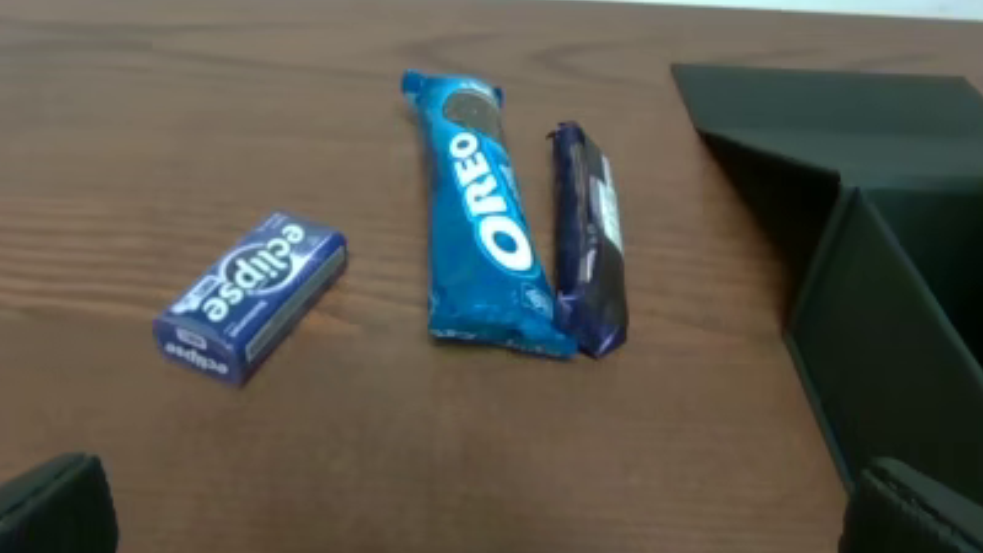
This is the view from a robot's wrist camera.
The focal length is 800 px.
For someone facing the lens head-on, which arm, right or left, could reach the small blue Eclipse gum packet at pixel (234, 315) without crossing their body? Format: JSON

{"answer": "right"}

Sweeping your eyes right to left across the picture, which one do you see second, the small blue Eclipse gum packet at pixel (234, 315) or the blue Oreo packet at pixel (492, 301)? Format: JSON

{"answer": "the small blue Eclipse gum packet"}

